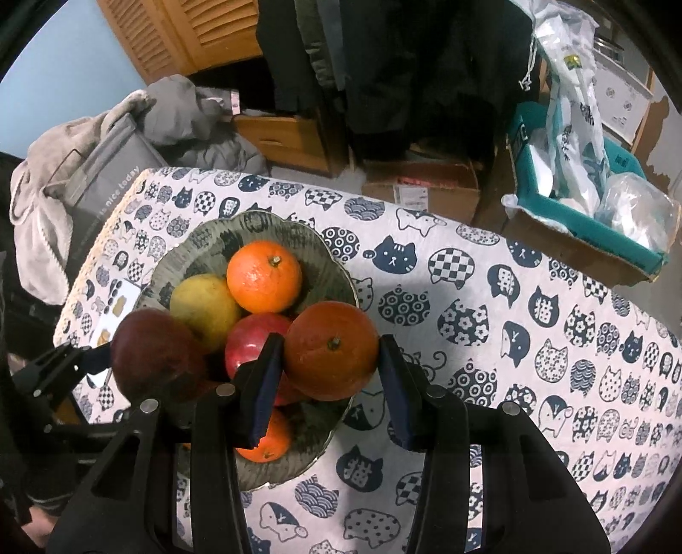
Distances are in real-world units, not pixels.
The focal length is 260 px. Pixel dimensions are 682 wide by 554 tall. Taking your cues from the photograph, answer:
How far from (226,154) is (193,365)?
738 mm

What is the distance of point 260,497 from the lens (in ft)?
0.54

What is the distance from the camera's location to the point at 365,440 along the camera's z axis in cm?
16.5

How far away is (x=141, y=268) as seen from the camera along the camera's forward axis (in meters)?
0.32

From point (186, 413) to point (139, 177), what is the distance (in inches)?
20.33

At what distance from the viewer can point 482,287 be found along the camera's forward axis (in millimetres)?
184

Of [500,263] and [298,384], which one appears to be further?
[500,263]

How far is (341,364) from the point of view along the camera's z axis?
0.10 m

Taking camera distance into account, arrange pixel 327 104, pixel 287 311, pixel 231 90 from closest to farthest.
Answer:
pixel 287 311
pixel 327 104
pixel 231 90

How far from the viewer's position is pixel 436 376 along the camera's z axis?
16.9 centimetres

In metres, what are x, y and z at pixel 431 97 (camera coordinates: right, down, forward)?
(0.183, -0.323, 0.370)

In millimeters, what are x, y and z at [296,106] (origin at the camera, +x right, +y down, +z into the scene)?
(-66, -335, 440)

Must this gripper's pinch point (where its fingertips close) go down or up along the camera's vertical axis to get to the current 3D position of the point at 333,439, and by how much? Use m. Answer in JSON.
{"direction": "down", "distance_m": 0.090}

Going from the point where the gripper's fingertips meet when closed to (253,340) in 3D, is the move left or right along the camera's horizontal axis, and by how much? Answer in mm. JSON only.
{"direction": "left", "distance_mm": 52}

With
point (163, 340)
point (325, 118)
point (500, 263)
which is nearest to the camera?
point (163, 340)

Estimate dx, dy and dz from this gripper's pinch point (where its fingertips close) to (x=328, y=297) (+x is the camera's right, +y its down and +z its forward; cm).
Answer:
(-0.2, -1.8, 9.8)

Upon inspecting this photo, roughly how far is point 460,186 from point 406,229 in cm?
41.9

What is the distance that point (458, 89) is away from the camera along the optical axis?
1.055 ft

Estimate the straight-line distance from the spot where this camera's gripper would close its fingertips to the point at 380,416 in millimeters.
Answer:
85

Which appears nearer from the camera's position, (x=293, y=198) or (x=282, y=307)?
(x=282, y=307)

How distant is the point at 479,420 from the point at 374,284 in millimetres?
165

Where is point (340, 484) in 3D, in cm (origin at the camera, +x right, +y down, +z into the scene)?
(0.8, 15.7, 15.2)

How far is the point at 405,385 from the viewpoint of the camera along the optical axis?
0.257 ft

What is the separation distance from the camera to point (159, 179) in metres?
0.36

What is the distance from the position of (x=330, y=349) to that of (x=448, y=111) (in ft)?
1.58

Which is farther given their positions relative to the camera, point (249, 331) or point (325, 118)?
point (325, 118)

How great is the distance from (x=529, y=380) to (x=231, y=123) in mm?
942
